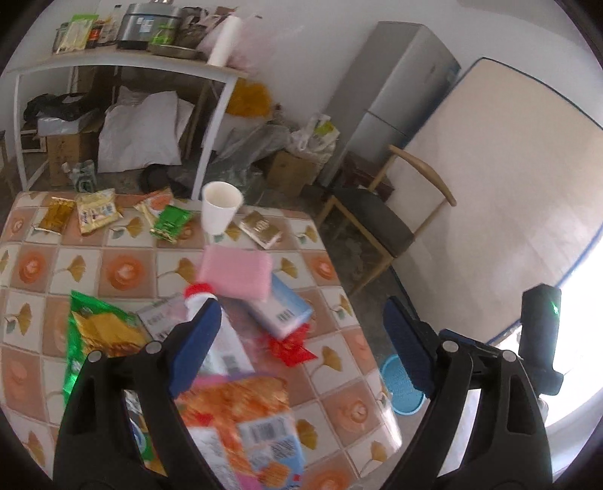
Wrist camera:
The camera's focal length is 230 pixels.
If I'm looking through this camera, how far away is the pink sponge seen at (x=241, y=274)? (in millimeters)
The camera is 317 millimeters from the pink sponge seen at (x=241, y=274).

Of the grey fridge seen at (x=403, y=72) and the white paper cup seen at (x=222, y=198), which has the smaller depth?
The white paper cup is closest.

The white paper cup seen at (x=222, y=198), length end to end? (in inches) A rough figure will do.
I'd put the white paper cup seen at (x=222, y=198) at 4 inches.

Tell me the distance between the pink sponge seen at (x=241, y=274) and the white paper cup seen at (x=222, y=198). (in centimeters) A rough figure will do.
17 centimeters

